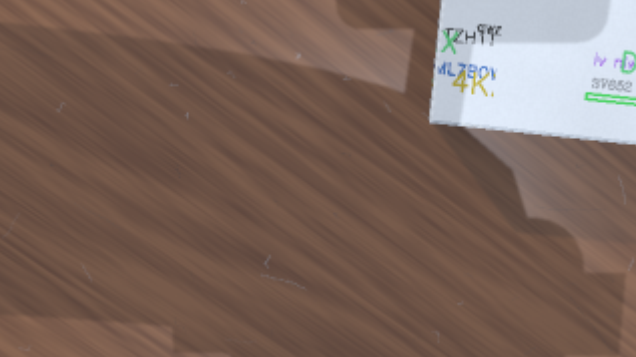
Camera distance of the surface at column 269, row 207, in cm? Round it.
It's 19 centimeters away.
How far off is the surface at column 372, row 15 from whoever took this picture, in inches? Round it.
Looks like 7 inches.
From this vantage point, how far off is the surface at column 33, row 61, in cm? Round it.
Its depth is about 19 centimeters.
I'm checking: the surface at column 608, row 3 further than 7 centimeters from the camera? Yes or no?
yes
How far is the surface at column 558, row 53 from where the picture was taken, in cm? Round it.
14 centimeters or so.
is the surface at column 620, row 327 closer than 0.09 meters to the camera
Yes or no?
no
